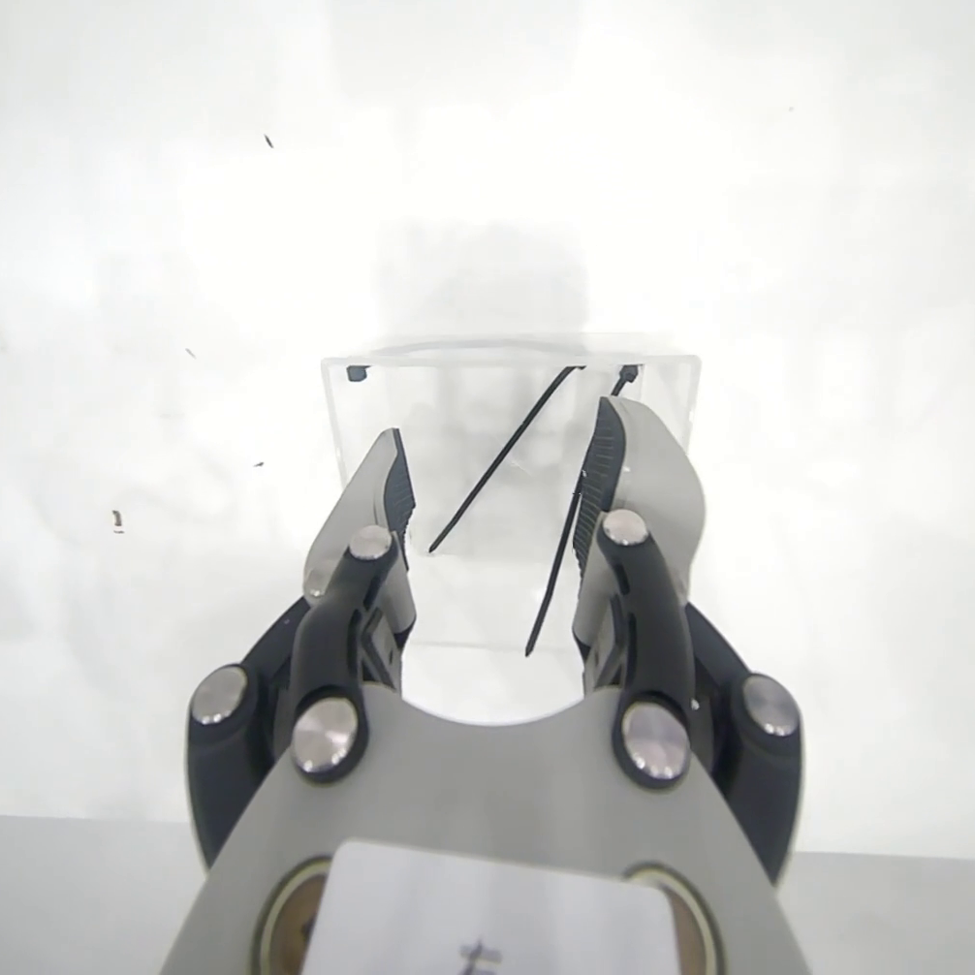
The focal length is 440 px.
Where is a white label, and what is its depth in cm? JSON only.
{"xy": [398, 909], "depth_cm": 4.3}
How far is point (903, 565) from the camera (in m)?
0.15
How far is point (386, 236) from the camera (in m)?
0.13
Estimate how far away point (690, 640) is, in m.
0.07
